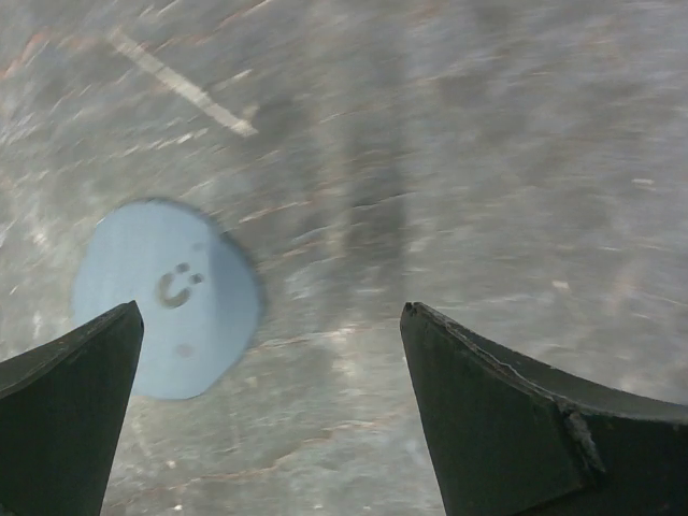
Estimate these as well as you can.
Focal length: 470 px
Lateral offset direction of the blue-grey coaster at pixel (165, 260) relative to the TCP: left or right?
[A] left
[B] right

A

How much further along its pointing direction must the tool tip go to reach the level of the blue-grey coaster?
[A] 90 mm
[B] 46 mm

B

